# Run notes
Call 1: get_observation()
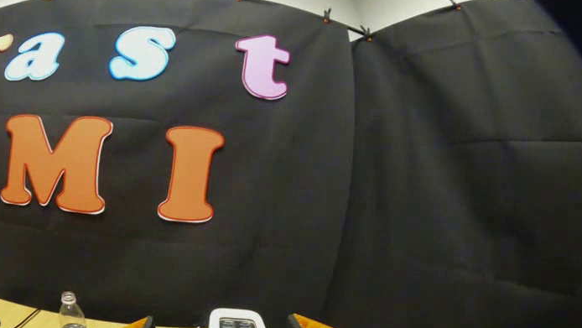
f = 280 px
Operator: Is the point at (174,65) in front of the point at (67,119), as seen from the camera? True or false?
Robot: False
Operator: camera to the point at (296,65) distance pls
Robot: 89.3 centimetres
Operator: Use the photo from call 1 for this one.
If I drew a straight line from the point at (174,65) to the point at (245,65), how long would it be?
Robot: 20.8 centimetres
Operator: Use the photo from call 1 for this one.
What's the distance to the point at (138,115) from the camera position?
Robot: 66.5 centimetres
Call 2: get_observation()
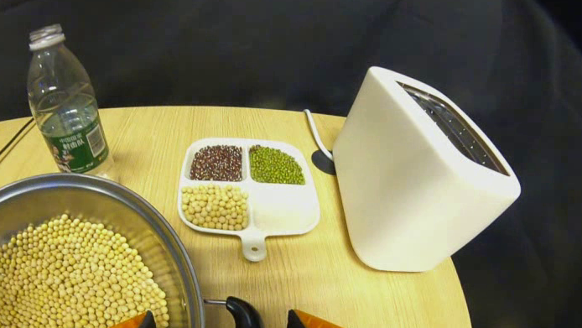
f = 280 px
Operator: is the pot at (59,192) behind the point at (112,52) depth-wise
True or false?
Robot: False
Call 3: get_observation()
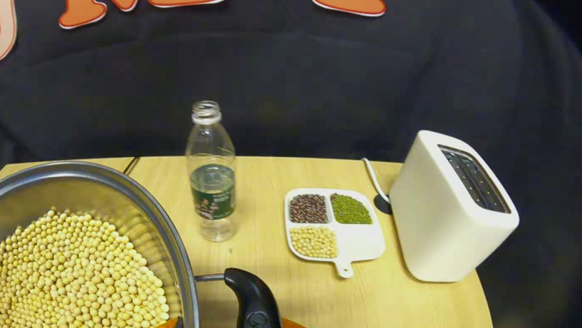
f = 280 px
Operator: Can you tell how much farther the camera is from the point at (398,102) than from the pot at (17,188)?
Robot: 47.9 centimetres
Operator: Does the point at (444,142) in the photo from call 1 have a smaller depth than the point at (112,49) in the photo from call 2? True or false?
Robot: False
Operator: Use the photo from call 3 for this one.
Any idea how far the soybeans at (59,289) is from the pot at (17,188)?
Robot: 10.8 centimetres
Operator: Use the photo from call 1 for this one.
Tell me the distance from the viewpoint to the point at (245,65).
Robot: 79.9 centimetres
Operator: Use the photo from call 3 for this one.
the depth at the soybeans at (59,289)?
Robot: 12.2 centimetres
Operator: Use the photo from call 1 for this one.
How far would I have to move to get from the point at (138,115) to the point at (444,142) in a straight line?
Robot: 86.4 centimetres
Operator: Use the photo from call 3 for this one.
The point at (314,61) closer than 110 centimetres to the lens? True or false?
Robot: True
